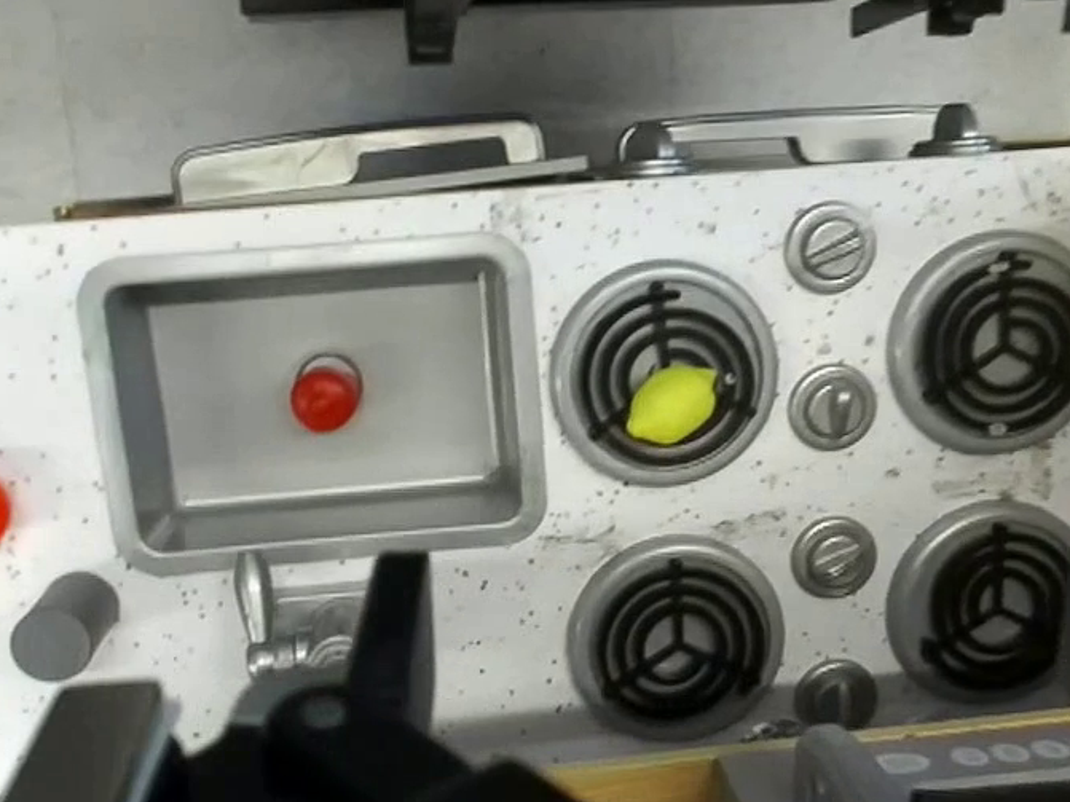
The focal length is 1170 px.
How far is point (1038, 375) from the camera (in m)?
0.698
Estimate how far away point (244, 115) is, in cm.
112.8
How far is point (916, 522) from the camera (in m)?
0.723
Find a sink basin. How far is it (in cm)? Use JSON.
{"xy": [206, 324], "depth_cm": 71.9}
